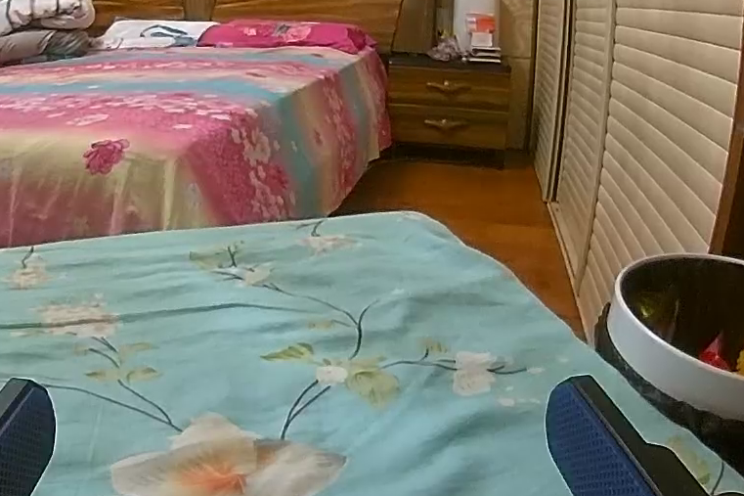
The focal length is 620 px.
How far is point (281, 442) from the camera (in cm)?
30.3
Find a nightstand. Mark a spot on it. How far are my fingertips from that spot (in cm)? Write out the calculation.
Where the fingertips would meet: pixel (300, 373), depth ≈ 13.1 cm
Nightstand: pixel (440, 102), depth ≈ 235.3 cm
Ahead = object depth − fingertip depth = 235.3 − 13.1 = 222.2 cm
Right of the fingertips ≈ 54.6 cm
Down from the fingertips ≈ -47.3 cm
Straight-line distance = √(ahead² + right² + down²) = √(222.2² + 54.6² + (-47.3)²) = 233.6 cm
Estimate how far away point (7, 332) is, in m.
0.399
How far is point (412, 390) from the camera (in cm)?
34.2
